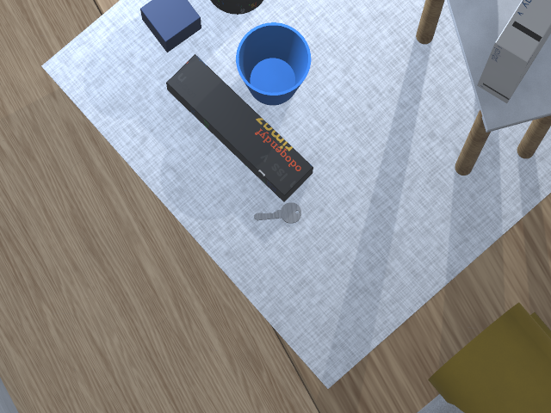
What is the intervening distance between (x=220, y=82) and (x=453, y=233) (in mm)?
305

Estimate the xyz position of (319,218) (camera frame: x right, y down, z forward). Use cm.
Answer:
(4.9, 1.4, 242.0)

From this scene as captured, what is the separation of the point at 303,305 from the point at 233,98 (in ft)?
0.786

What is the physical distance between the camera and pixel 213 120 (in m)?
2.400

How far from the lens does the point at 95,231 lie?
10.306 feet

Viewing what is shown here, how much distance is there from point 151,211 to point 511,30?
122.3 cm

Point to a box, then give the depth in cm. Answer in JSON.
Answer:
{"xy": [239, 128], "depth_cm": 239.9}

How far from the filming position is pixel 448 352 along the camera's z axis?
239.5cm

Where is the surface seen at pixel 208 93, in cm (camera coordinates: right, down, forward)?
(-7.3, -12.4, 240.6)

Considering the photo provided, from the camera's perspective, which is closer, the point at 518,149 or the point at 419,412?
the point at 419,412

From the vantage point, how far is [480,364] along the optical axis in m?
1.612

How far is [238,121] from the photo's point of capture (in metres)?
2.401

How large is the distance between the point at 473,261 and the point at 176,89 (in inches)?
14.85

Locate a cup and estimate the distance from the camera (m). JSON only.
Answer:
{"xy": [273, 62], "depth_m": 2.448}

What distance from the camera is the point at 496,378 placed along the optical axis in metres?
1.609

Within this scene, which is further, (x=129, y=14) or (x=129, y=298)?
(x=129, y=298)

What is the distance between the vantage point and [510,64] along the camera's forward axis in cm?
203.5

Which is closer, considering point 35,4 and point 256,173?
point 256,173

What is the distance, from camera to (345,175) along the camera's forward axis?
2.429 meters
